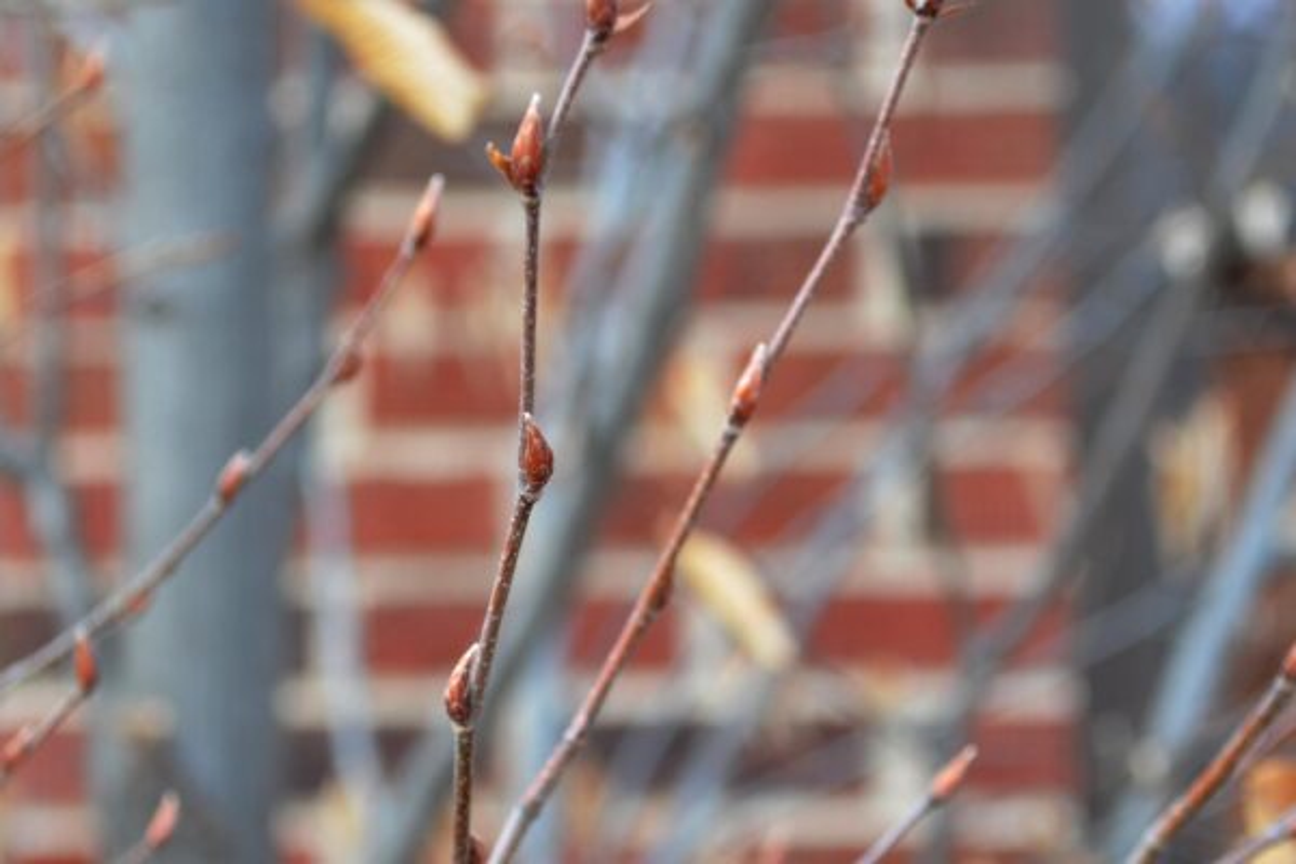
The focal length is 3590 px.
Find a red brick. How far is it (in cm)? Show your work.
Pixel: (914, 150)
Edges: (733, 158), (1053, 145)
Apparent span = sqrt((1053 - 733)**2 + (158 - 145)**2) = 320 px
Real span ~ 19.5 cm
Depth = focal length * real span / apparent span = 3590 * 19.5 / 320 = 218.8 cm
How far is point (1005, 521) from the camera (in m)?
2.192
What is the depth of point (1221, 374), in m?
2.351
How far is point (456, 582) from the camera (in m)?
2.196
